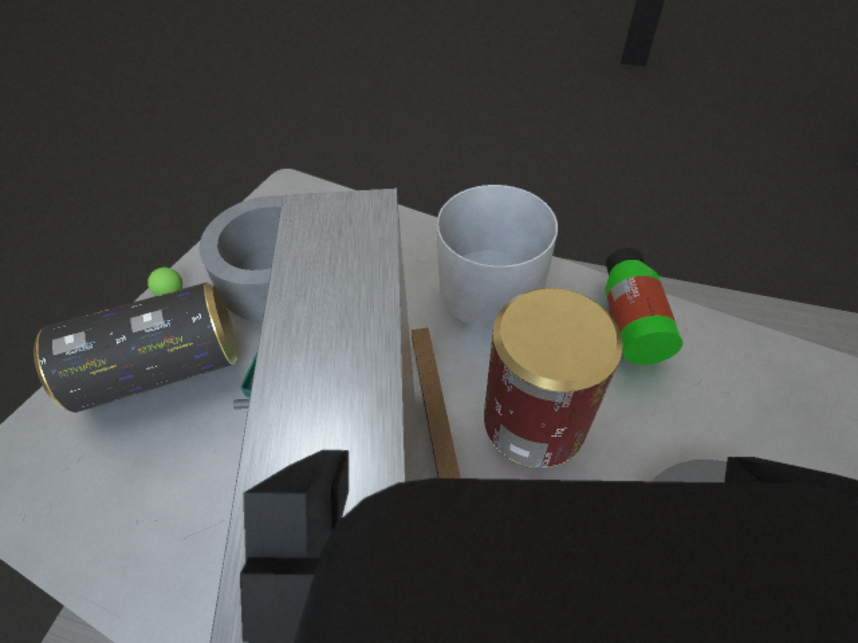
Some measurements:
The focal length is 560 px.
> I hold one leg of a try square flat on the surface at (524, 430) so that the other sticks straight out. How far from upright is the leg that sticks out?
90 deg
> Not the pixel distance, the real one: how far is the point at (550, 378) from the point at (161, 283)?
34.1 cm
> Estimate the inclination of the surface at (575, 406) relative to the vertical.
0 deg
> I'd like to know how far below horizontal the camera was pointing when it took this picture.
52 deg
